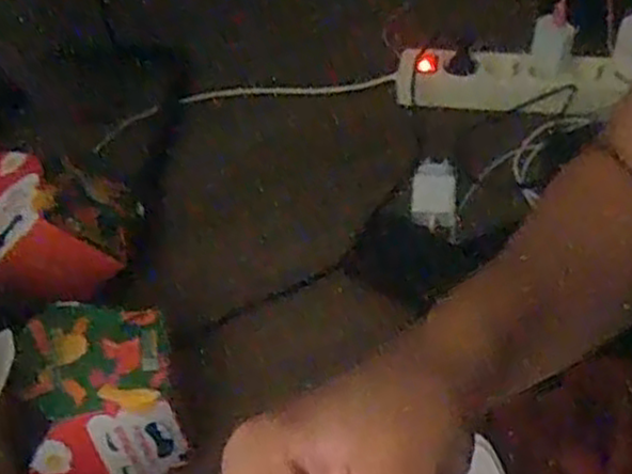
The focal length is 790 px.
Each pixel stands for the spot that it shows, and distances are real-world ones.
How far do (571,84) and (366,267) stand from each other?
304mm

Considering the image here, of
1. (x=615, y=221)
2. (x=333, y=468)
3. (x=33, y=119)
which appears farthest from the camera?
(x=33, y=119)

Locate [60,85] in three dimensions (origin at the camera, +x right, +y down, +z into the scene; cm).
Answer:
(-31.4, -18.5, 98.9)

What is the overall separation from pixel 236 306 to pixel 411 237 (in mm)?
180

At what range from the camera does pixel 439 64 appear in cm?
87.7

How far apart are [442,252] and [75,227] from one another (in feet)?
1.109

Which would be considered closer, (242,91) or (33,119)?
(242,91)

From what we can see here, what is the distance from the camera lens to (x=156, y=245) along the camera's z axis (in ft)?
2.462

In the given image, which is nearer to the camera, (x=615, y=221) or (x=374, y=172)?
(x=615, y=221)

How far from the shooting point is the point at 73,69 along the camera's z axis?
36.57 inches

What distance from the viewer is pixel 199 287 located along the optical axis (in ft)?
2.525

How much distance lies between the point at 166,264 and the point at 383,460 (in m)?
0.563

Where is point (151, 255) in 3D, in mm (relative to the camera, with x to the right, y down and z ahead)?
(-155, 18, 746)

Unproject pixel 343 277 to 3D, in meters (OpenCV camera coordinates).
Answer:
(0.026, 0.038, 0.739)

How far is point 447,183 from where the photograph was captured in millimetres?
778

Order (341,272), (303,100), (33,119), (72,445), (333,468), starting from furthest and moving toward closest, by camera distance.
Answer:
(33,119) → (303,100) → (341,272) → (72,445) → (333,468)

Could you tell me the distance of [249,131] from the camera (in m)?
0.933

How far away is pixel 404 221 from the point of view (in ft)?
2.504

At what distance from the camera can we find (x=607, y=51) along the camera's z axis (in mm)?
859

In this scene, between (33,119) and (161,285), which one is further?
(33,119)

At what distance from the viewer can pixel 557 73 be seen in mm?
838

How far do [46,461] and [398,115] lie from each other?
1.722 feet

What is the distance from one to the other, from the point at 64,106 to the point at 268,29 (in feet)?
1.063
